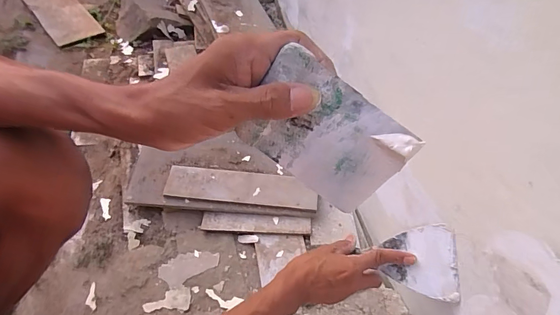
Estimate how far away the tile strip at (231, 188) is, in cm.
69.1
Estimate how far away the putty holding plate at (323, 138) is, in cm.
24.9
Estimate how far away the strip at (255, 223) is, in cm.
66.4
